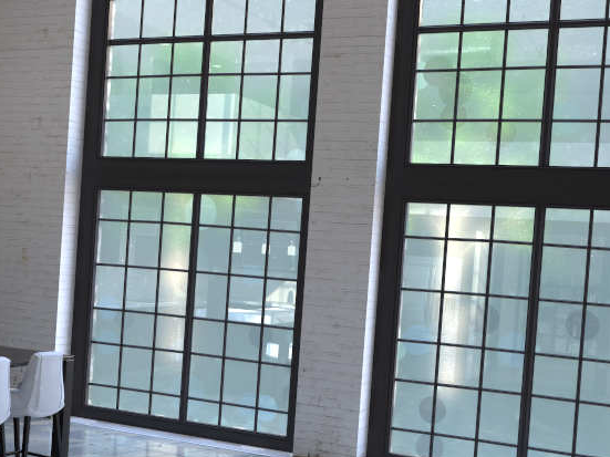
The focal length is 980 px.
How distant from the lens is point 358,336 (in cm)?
796

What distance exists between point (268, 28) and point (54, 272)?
2999mm

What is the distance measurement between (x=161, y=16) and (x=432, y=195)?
10.2 feet

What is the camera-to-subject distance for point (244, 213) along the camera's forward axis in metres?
8.75

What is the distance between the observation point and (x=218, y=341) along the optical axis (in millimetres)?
8782

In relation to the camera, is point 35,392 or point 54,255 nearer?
point 35,392

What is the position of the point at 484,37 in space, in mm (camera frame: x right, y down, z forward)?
(1412, -1516, 8034)

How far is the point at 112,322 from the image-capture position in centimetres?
921

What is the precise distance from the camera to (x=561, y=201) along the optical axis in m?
7.69

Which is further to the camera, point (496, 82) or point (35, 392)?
point (496, 82)

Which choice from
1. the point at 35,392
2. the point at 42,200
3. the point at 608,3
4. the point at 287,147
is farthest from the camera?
the point at 42,200

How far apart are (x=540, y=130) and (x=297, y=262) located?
227 cm

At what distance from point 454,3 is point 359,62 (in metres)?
0.90

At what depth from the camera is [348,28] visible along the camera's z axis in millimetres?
8113

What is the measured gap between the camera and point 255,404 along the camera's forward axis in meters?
8.62

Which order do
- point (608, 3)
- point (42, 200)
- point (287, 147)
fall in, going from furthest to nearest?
point (42, 200)
point (287, 147)
point (608, 3)

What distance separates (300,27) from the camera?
8.62 m

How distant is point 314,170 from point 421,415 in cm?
218

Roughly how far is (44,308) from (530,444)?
4.53m

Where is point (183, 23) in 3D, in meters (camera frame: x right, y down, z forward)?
(-1.12, -1.88, 9.06)

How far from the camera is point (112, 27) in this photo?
9.35 m

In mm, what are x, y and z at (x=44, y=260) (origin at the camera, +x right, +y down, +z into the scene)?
(-2468, 302, 9145)

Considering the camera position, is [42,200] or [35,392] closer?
[35,392]
